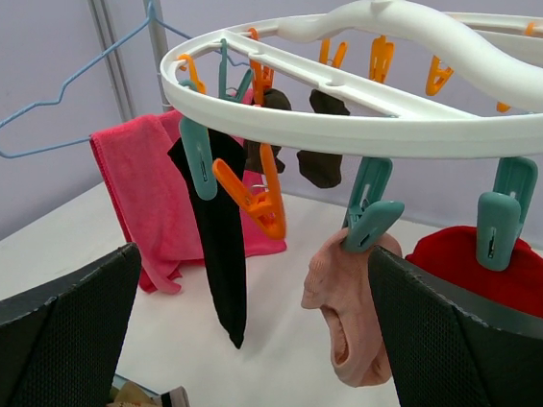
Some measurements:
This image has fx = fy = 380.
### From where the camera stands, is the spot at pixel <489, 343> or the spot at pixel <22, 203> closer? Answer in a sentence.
Between the spot at pixel <489, 343> and the spot at pixel <22, 203>, the one that comes first in depth is the spot at pixel <489, 343>.

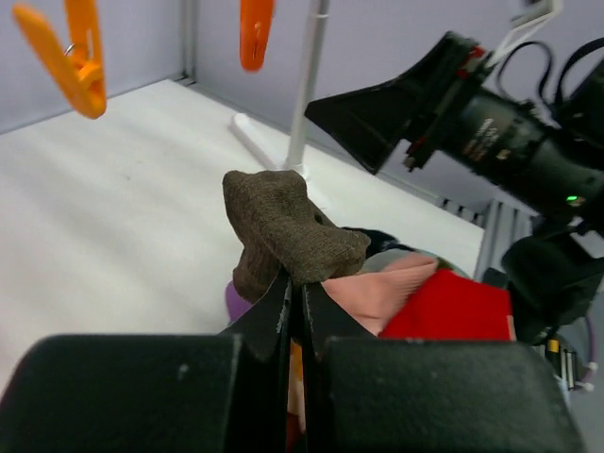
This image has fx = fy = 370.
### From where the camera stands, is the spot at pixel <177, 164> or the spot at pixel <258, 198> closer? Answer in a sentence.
Between the spot at pixel <177, 164> and the spot at pixel <258, 198>, the one that comes first in depth is the spot at pixel <258, 198>.

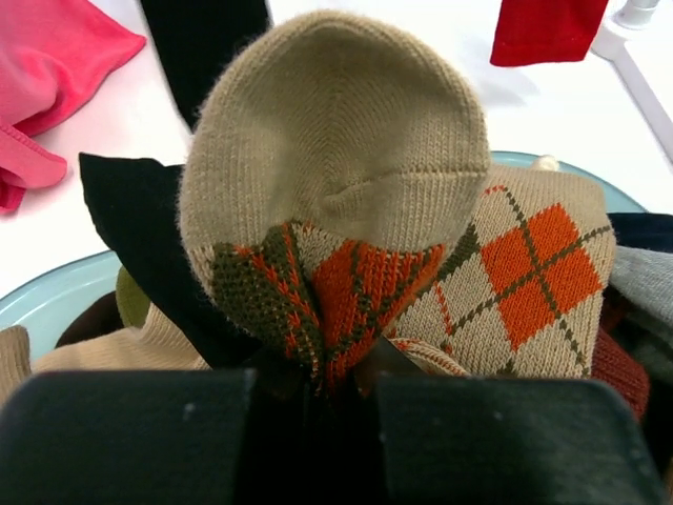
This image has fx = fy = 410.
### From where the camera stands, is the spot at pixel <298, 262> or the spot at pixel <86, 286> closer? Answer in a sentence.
Between the spot at pixel <298, 262> and the spot at pixel <86, 286>, the one that comes first in depth is the spot at pixel <298, 262>.

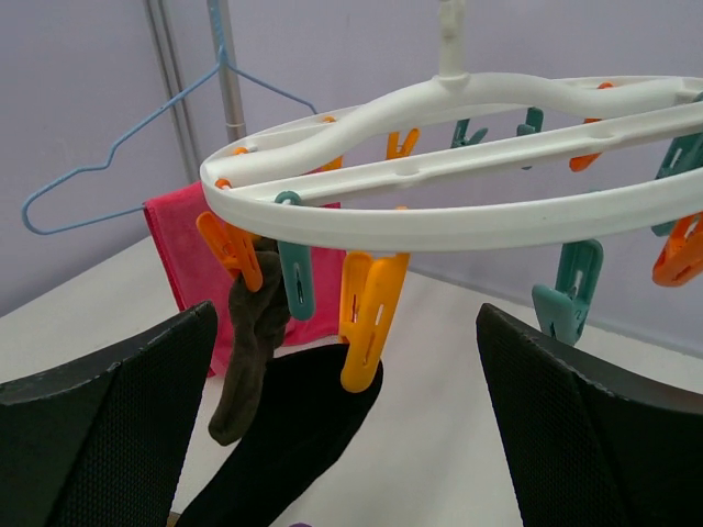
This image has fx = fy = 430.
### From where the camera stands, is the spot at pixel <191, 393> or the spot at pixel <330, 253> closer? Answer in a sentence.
Between the spot at pixel <191, 393> and the spot at pixel <330, 253>, the one that comes first in depth is the spot at pixel <191, 393>.

